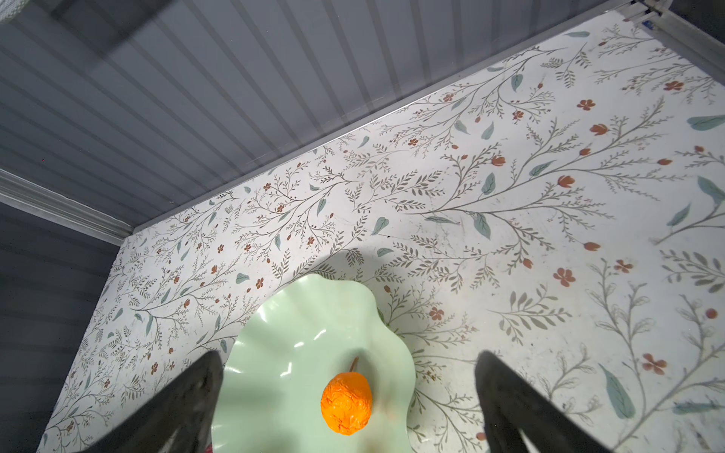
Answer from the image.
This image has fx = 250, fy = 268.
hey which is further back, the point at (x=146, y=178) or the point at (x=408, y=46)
The point at (x=146, y=178).
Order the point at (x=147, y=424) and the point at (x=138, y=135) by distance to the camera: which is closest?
The point at (x=147, y=424).
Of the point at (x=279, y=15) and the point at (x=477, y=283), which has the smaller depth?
The point at (x=477, y=283).
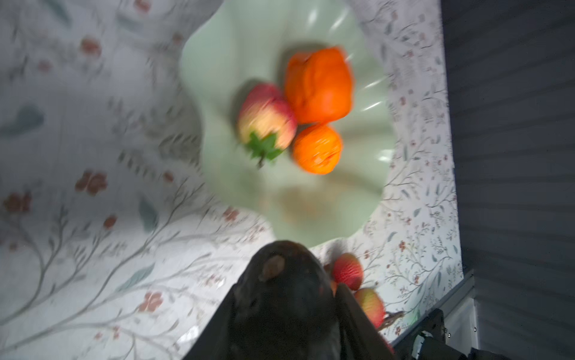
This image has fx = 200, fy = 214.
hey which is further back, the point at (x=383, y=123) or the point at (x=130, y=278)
The point at (x=383, y=123).
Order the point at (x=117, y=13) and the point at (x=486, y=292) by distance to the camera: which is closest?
The point at (x=117, y=13).
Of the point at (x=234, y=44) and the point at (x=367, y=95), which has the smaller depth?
The point at (x=234, y=44).
